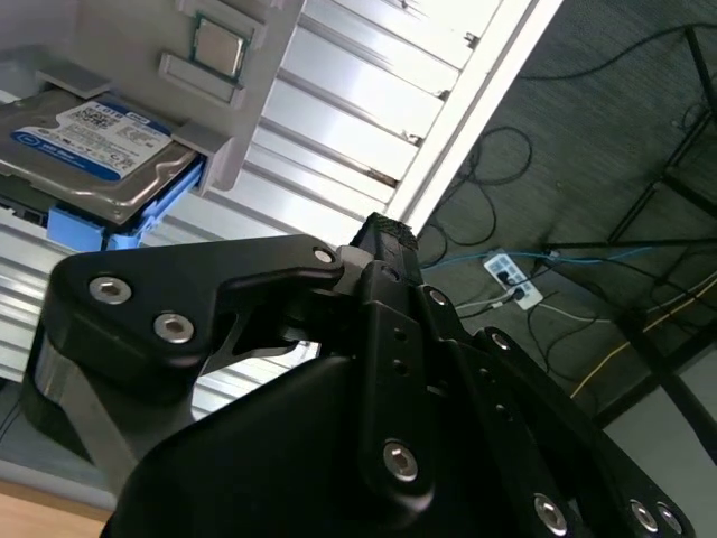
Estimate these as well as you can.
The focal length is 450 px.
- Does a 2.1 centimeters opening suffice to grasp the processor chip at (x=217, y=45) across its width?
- No
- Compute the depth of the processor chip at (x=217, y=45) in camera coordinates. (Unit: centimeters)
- Roughly 30.4 centimeters
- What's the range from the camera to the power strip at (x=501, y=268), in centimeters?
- Roughly 136.1 centimeters
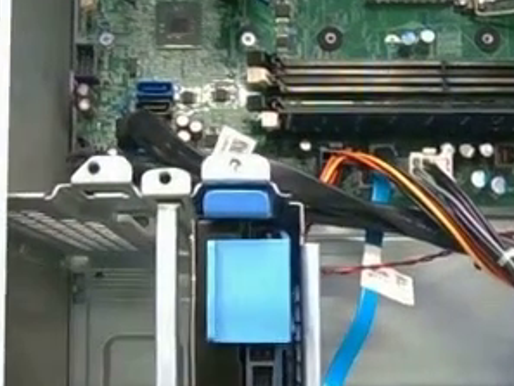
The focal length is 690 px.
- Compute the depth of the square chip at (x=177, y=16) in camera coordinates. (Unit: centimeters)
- Roughly 32.3 centimeters
